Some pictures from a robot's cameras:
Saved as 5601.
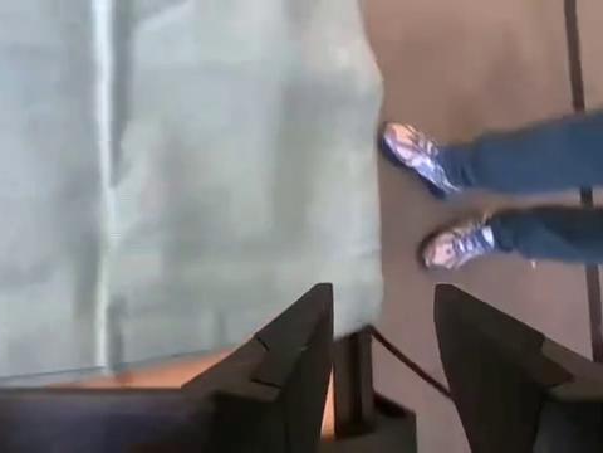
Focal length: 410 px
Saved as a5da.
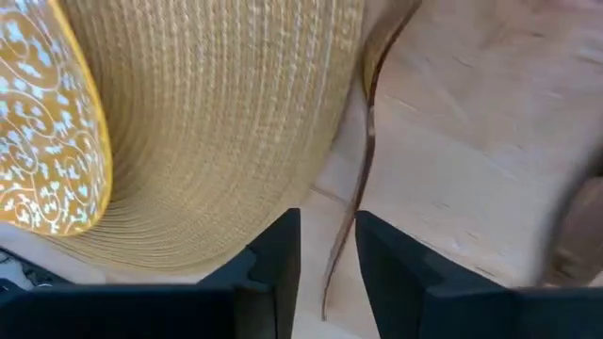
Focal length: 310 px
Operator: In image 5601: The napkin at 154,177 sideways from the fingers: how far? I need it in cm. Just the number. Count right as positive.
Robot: -8.0
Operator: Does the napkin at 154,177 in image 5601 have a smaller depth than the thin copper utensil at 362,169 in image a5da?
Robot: no
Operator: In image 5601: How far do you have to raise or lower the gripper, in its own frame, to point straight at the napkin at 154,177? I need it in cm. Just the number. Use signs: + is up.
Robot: +2.3
